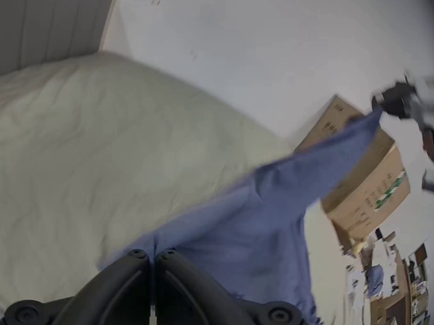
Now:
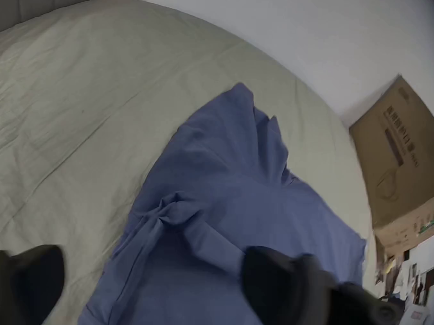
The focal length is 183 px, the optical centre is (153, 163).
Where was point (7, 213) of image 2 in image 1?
[75, 162]
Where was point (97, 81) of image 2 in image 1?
[116, 111]
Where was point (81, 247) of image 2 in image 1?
[118, 178]
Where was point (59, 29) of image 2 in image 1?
[81, 74]
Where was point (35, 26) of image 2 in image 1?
[62, 68]
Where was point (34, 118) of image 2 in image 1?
[84, 123]
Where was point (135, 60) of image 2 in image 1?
[134, 102]
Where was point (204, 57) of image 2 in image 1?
[175, 103]
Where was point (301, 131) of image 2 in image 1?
[240, 146]
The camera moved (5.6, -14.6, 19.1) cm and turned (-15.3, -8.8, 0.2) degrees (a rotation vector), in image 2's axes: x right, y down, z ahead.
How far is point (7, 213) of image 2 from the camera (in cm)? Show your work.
Match in image 1: (75, 162)
Lens distortion: too large to triangulate
Depth ≈ 14.9 cm
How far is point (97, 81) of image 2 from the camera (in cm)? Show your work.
Match in image 1: (116, 111)
Lens distortion: too large to triangulate
Depth ≈ 26.6 cm
